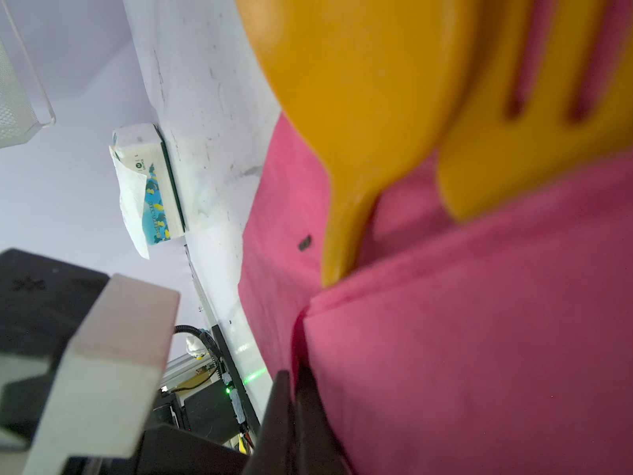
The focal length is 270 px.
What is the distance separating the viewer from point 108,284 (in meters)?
0.07

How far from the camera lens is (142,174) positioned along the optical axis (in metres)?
0.30

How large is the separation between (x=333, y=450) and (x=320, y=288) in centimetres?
3.5

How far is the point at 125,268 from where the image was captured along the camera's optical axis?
0.49m

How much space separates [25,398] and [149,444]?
73mm

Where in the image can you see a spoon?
(361, 103)

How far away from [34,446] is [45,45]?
46.6 cm

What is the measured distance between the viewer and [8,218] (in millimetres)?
351

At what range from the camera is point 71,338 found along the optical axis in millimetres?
51

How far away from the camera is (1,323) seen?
46 mm

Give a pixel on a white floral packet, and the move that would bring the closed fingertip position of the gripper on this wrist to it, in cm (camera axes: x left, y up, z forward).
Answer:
(146,189), offset (21.3, 10.7, 23.3)

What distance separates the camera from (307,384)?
83 millimetres

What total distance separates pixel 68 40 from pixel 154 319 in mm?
456

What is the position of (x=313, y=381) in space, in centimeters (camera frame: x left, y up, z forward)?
(0.1, -4.2, 8.4)

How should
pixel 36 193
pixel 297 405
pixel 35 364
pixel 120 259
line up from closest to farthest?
pixel 35 364
pixel 297 405
pixel 36 193
pixel 120 259

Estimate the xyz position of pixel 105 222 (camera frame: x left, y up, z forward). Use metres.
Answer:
(0.370, 0.025, 0.430)

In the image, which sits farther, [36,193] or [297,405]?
[36,193]

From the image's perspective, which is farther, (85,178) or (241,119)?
(85,178)

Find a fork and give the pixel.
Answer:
(533,143)

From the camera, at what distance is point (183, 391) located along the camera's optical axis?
30.1cm
